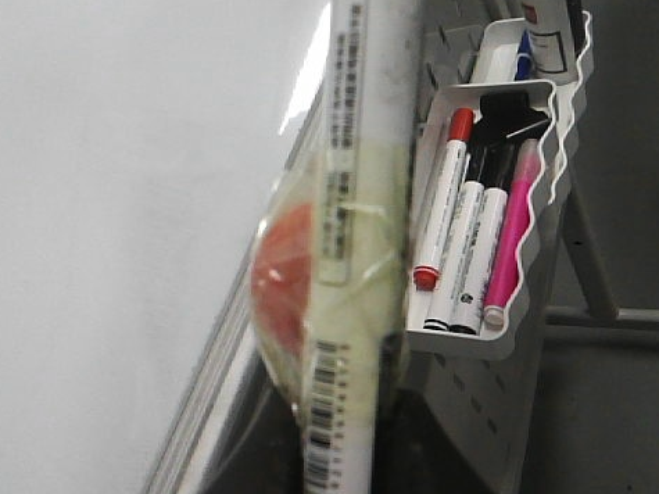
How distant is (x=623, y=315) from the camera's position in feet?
3.32

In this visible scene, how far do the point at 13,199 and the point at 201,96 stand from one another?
0.08 m

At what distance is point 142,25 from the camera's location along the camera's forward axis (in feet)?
0.91

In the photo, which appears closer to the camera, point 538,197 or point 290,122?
point 290,122

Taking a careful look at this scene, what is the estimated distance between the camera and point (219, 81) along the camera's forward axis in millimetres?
282

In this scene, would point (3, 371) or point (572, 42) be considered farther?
point (572, 42)

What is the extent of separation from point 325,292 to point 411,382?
37.7 cm

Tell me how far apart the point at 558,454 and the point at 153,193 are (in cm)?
95.0

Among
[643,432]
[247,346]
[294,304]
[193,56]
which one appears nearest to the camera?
[294,304]

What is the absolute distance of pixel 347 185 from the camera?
0.337ft

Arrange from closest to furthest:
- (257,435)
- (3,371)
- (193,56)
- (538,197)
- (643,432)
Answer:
(257,435)
(3,371)
(193,56)
(538,197)
(643,432)

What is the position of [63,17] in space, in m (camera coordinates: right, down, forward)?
(-0.102, -0.088, 0.266)

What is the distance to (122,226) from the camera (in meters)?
0.25

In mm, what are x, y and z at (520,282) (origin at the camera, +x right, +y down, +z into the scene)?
(107, 20, 379)

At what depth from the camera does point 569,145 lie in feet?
1.58

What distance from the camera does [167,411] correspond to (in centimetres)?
23.0

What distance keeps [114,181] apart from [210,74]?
6.3 centimetres

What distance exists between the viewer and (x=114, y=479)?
21.8 centimetres

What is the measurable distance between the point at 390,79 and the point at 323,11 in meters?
0.23

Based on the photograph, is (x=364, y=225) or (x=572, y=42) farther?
(x=572, y=42)

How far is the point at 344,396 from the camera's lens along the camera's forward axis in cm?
10.2

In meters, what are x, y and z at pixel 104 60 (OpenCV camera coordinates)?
(-0.086, -0.072, 0.267)

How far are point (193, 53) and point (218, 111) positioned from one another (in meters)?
0.03
